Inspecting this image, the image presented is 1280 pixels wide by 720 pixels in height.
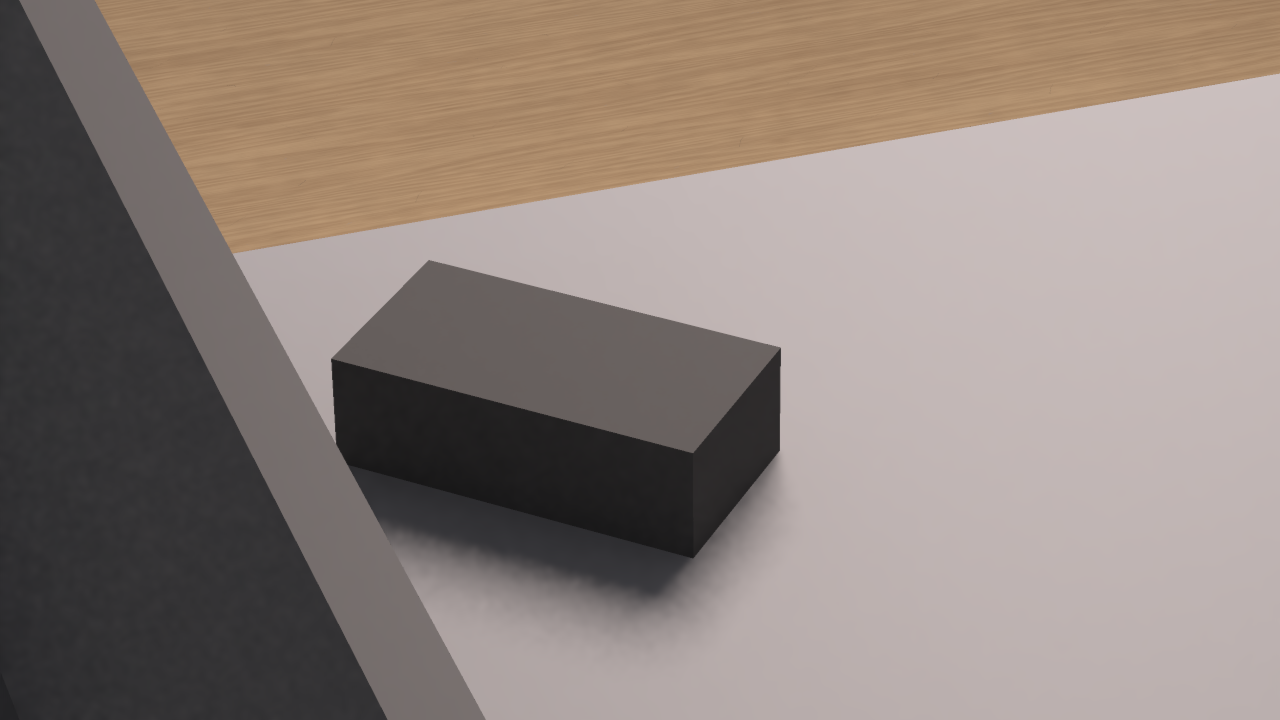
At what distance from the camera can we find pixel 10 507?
66.6 cm

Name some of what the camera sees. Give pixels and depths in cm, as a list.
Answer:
- block (558,406): 74.8 cm

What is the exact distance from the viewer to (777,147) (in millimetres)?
2735

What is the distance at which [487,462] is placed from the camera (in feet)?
2.484

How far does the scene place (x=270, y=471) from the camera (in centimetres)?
47.0

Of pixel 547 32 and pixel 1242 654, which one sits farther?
pixel 547 32

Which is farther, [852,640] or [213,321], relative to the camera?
[852,640]

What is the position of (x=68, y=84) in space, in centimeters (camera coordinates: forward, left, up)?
(54.4, 7.3, 3.5)

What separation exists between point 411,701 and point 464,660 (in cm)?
28.9

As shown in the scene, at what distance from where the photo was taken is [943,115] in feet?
9.080

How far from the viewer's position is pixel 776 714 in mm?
710

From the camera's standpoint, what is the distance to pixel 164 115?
2.777 meters

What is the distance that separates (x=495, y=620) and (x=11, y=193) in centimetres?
16.0

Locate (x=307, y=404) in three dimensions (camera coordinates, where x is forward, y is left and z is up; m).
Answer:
(0.481, 0.038, -0.005)

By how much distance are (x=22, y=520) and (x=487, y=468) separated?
123 millimetres

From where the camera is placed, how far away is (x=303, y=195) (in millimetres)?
2689

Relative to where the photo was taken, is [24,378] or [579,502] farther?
[579,502]

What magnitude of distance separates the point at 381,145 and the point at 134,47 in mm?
218
